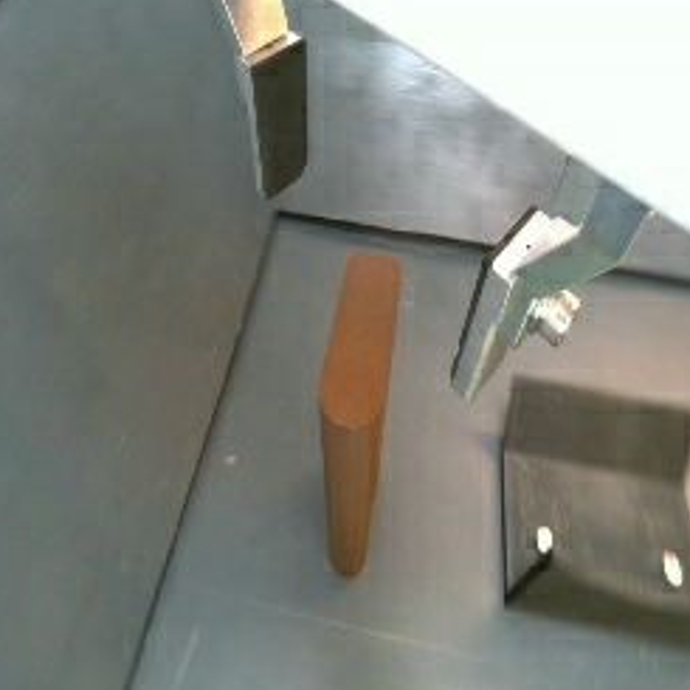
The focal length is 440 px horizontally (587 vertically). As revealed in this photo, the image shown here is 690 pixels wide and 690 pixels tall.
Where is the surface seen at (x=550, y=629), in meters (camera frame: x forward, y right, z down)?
(0.261, 0.122, 0.127)

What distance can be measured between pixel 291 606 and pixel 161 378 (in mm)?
138

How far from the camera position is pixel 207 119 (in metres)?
0.365

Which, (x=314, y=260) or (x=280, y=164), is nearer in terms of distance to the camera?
(x=280, y=164)

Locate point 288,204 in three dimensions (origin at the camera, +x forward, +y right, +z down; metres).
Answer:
(0.407, -0.052, -0.098)

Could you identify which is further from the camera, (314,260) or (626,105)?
(314,260)

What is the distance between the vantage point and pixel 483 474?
30.5cm

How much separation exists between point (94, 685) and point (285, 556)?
0.113 m

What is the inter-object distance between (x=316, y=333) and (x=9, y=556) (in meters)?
0.220

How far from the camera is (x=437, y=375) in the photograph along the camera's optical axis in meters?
0.340

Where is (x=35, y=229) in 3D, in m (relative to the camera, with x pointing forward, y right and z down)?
(0.249, -0.178, -0.050)

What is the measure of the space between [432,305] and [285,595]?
205 mm

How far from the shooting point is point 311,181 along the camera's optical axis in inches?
15.85

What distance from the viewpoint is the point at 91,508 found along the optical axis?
24.3 cm

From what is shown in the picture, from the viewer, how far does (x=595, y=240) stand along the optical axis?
0.306 ft

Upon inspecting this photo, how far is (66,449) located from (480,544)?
0.824ft

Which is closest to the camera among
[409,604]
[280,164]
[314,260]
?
[280,164]

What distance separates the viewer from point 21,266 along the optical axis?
240mm

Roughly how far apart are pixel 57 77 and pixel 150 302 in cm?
12.0

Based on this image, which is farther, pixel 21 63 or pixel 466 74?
pixel 21 63

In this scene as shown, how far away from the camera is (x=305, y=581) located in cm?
27.3

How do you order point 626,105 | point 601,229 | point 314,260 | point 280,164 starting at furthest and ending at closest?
point 314,260, point 280,164, point 601,229, point 626,105

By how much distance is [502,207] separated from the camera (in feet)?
1.259
